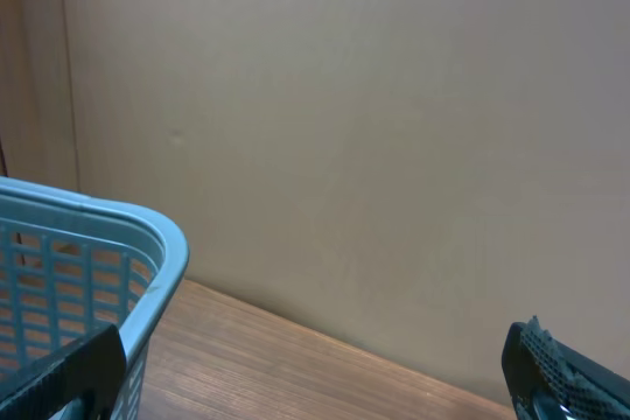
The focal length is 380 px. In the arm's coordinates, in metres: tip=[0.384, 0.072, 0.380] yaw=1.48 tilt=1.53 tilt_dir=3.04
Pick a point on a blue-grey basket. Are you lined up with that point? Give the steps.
Blue-grey basket: at (64, 261)
Where the gripper would land if lowered straight down: below the picture
Offset right in the picture ≈ -0.192 m
Offset up in the picture ≈ 0.205 m
Picture right, in the arm's axes = (cos(yaw), sin(yaw)) = (cos(1.48), sin(1.48)) = (0.091, 0.996)
Picture up, in the arm's axes = (-sin(yaw), cos(yaw)) = (-0.996, 0.091)
Move = offset right × picture right + offset up × picture up = -0.192 × (0.091, 0.996) + 0.205 × (-0.996, 0.091) = (-0.222, -0.173) m
Target = tip + move = (0.384, 0.072) + (-0.222, -0.173) = (0.162, -0.101) m
Distance to move = √((-0.222)² + (-0.173)²) = 0.281 m
Lined up (within 0.02 m)? 0.281 ≥ 0.02, so no
